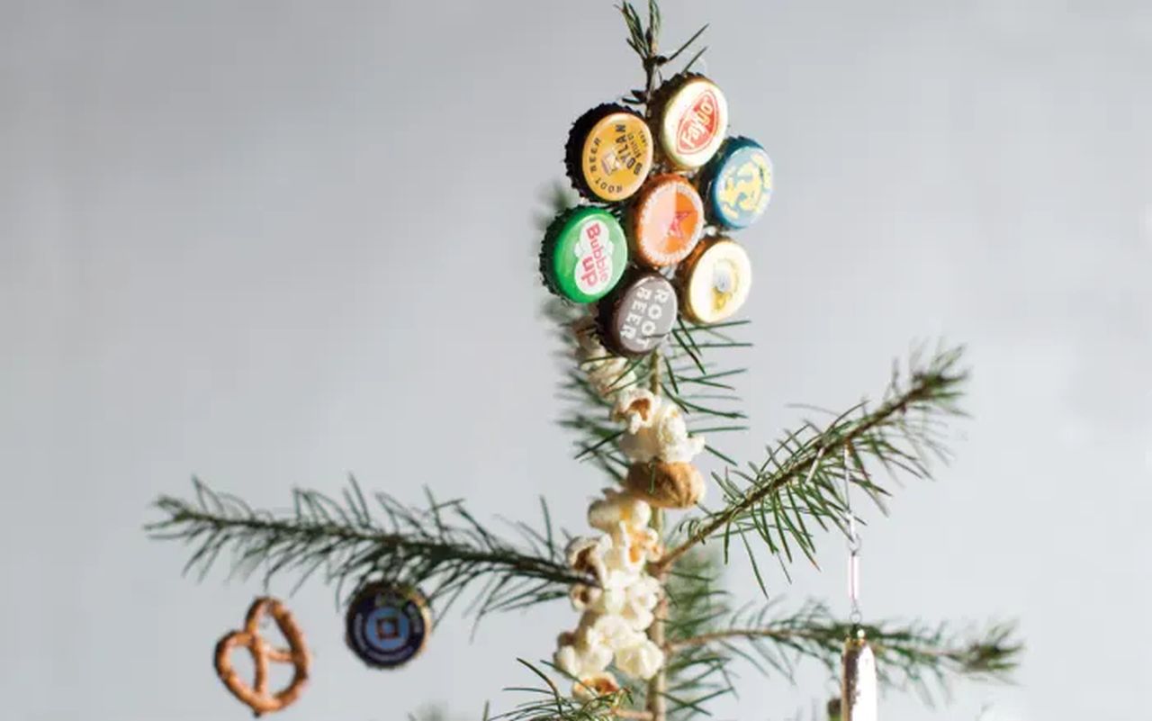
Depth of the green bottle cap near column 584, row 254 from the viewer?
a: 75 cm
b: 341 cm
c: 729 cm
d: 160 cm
a
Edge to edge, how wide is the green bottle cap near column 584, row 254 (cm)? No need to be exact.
3 cm
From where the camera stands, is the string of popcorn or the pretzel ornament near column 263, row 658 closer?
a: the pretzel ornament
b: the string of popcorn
b
